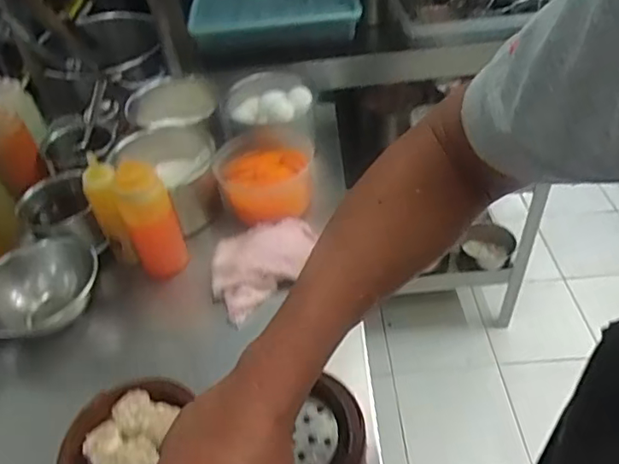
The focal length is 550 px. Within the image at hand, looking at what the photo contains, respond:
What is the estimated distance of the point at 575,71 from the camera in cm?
28.4

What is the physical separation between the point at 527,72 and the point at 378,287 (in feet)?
0.565

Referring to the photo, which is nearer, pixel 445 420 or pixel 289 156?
pixel 289 156

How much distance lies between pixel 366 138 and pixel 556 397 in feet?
2.971

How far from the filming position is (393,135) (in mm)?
1524

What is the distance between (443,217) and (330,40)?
2.407 feet

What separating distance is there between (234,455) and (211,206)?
0.600m

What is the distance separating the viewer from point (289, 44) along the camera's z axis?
100.7 cm

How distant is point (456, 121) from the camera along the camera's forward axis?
40.1 centimetres

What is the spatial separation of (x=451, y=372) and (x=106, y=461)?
3.969ft

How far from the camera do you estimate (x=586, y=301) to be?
5.725 ft

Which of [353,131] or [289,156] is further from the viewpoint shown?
[353,131]

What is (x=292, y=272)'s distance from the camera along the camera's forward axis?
0.726m

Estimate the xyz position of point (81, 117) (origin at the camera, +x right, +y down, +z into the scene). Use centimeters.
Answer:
(-39.8, -20.0, 94.7)

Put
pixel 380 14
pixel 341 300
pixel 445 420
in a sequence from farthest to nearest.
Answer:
pixel 445 420 > pixel 380 14 > pixel 341 300

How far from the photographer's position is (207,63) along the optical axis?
1.011 m

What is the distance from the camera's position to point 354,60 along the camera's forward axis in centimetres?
105.5

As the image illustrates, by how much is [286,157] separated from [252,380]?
19.89 inches

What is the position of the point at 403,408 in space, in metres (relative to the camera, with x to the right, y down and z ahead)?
(0.253, 0.476, 1.471)

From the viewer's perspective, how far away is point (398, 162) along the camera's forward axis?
1.302ft

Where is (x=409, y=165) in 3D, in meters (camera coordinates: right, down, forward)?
(0.072, -0.048, 0.396)

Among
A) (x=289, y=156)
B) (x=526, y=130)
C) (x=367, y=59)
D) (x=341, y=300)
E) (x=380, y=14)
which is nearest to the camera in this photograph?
(x=526, y=130)

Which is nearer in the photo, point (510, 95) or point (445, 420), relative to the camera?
point (510, 95)
